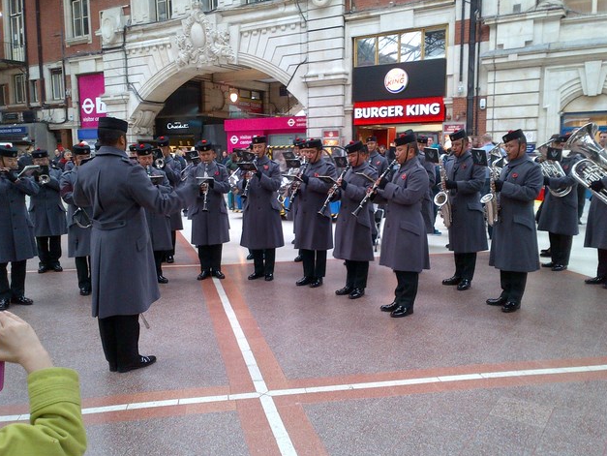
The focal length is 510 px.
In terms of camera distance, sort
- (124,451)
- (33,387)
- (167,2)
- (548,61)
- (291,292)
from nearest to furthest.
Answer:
(33,387)
(124,451)
(291,292)
(548,61)
(167,2)

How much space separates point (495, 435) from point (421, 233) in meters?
2.66

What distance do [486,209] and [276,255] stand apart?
4282 mm

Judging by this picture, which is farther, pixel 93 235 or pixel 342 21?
pixel 342 21

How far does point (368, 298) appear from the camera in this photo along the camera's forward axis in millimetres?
6353

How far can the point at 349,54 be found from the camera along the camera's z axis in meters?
17.2

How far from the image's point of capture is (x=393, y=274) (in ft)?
25.2

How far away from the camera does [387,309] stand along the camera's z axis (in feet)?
18.9

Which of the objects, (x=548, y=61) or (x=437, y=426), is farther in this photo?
(x=548, y=61)

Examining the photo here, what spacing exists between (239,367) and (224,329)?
1004 mm

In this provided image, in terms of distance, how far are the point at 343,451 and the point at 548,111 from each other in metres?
13.6

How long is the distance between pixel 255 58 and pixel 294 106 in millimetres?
8513

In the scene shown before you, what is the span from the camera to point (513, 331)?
16.7ft

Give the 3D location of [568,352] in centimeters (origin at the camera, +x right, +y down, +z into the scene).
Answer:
(234, 110, 455)

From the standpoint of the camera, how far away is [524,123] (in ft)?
47.5

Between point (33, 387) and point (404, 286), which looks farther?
point (404, 286)

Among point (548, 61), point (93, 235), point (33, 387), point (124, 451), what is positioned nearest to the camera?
point (33, 387)

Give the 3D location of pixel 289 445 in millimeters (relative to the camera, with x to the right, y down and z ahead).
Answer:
(-82, 1322, 3124)

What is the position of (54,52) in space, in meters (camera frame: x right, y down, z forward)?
(-12.28, -8.65, 25.39)

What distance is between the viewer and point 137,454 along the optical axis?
3078 millimetres

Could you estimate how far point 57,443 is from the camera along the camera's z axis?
4.13 ft

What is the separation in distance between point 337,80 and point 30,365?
16916 millimetres

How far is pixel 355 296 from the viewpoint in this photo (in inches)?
250
